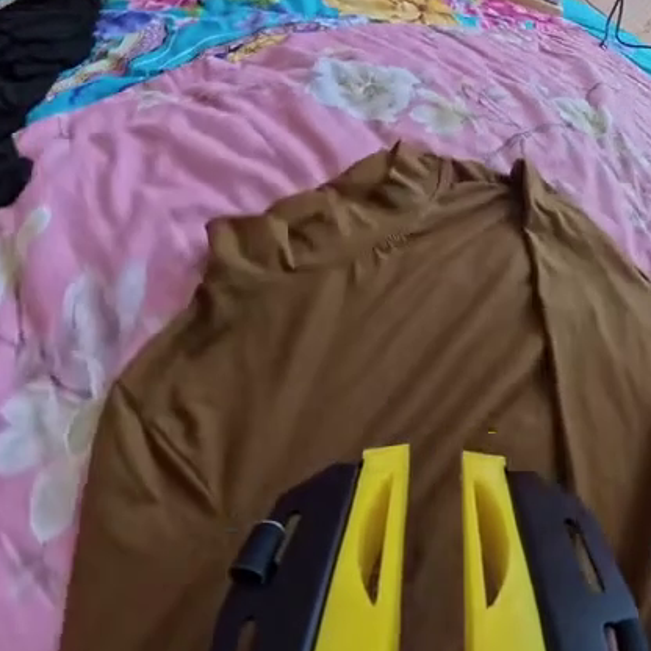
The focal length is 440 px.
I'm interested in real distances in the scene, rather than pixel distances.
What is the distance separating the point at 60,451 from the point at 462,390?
24.1 centimetres

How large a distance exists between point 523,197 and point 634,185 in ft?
0.64

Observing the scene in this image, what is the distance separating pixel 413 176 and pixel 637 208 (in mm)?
254

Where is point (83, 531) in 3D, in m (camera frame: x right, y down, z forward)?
(-0.135, 0.097, 0.205)

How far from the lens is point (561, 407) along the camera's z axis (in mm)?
240

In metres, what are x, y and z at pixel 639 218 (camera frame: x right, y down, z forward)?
(0.308, -0.131, 0.380)

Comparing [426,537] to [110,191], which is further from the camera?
[110,191]

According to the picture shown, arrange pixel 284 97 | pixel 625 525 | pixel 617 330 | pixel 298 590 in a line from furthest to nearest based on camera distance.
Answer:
pixel 284 97 → pixel 617 330 → pixel 625 525 → pixel 298 590

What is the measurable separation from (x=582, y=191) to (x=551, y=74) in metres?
0.27

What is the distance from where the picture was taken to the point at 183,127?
0.37m

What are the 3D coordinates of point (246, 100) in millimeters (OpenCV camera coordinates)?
(-79, -205, 391)

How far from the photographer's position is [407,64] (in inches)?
18.33

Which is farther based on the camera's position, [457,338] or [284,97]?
[284,97]

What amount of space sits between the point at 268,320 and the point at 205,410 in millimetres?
66

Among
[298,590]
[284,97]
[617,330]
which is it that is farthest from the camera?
[284,97]

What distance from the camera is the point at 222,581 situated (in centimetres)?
19.0

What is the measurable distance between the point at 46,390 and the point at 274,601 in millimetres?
247

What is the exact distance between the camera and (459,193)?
34.4 cm

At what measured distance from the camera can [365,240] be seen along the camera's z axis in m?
0.31

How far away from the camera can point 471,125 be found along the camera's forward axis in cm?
40.6

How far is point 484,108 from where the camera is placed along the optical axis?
1.410ft

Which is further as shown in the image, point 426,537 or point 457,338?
point 457,338

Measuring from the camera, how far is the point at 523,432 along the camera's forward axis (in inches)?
9.32
